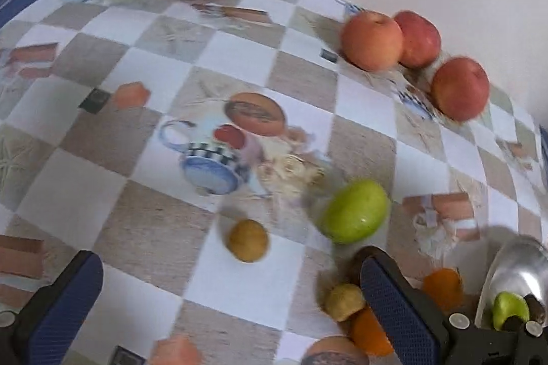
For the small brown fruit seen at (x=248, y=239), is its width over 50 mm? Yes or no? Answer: no
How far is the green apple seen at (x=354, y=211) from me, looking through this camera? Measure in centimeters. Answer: 18.8 cm or so.
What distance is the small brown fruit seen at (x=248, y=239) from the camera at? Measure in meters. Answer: It's 0.181 m away.
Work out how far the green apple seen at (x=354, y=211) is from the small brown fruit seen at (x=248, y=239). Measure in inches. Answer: ~2.8 in
